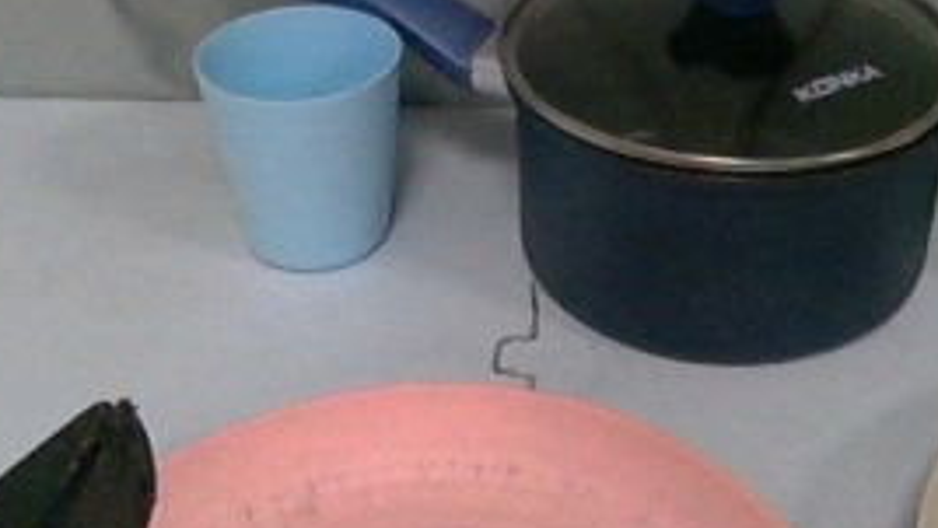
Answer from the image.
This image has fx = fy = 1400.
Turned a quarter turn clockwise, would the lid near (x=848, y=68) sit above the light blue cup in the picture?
no
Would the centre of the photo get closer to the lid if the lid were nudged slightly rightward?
no
